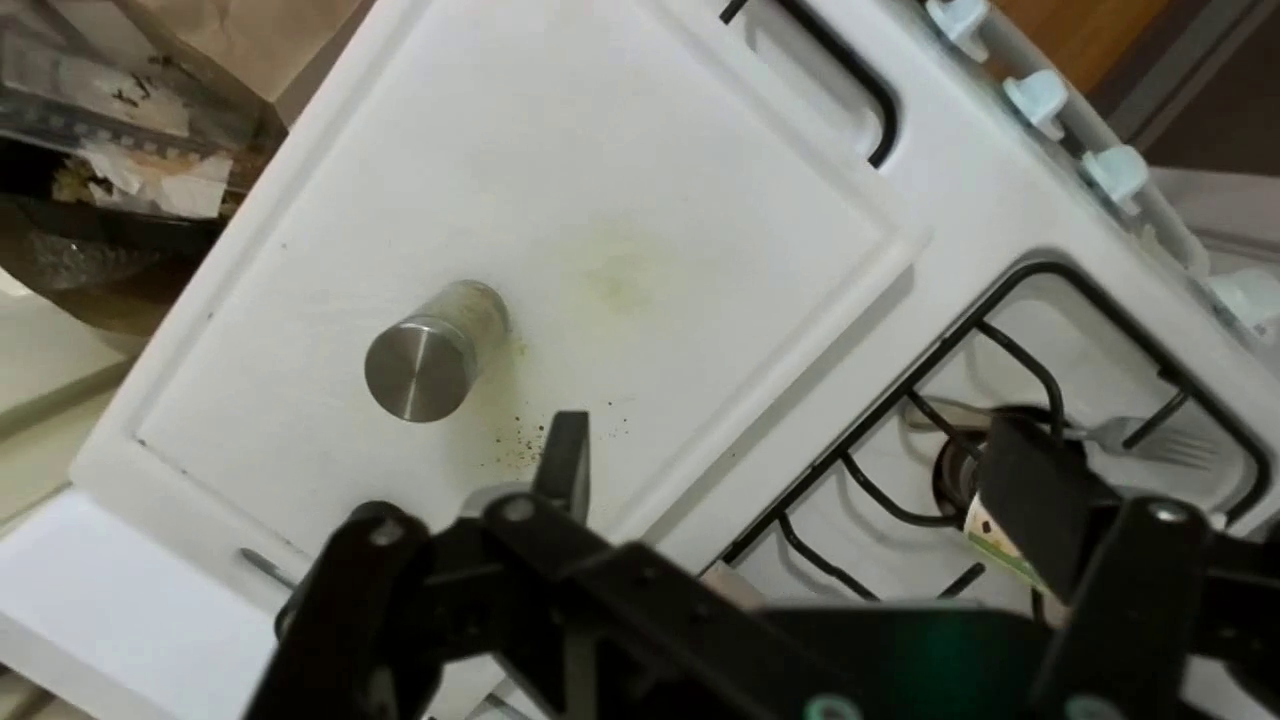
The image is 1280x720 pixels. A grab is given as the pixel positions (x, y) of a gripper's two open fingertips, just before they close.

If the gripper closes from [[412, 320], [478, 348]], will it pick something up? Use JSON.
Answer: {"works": false, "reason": "too_narrow"}

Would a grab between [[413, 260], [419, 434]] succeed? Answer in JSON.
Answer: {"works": true}

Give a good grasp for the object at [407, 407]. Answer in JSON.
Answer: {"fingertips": [[380, 302], [490, 399]]}

